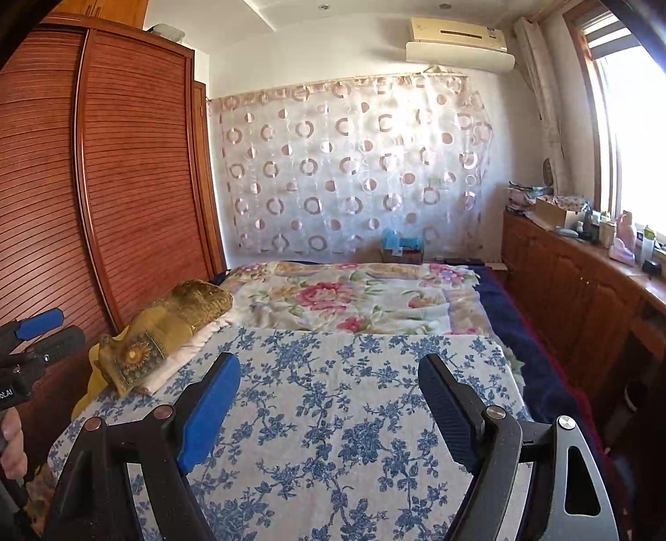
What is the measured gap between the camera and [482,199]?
183.5cm

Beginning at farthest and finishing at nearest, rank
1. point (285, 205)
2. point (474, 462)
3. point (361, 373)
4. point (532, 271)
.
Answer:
point (285, 205) → point (532, 271) → point (361, 373) → point (474, 462)

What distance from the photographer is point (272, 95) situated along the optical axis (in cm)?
183.6

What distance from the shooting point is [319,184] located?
2045 millimetres

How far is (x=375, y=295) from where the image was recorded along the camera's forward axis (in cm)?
119.7

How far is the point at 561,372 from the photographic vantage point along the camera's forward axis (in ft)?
1.916

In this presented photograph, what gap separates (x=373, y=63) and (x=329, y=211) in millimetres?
1237

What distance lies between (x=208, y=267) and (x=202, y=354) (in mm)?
1060

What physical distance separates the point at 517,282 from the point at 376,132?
4.850 ft

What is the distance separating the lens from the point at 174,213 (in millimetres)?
1119

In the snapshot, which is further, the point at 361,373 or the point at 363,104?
the point at 363,104

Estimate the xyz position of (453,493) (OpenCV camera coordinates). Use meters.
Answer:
(0.126, 0.226, 0.194)

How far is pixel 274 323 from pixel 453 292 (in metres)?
0.774

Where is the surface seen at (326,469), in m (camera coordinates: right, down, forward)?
(-0.006, 0.213, 0.243)

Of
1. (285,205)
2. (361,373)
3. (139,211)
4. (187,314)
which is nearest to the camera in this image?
(361,373)

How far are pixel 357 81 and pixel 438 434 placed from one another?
2153 mm

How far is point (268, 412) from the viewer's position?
1.058 ft

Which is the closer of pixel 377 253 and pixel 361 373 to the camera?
pixel 361 373

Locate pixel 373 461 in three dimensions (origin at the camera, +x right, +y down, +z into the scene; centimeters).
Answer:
(4.6, 20.7, 25.0)

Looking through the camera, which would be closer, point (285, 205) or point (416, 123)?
point (416, 123)

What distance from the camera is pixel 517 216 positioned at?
1.656 meters

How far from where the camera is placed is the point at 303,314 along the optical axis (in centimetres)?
108.3

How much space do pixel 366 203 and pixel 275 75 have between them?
1287 mm
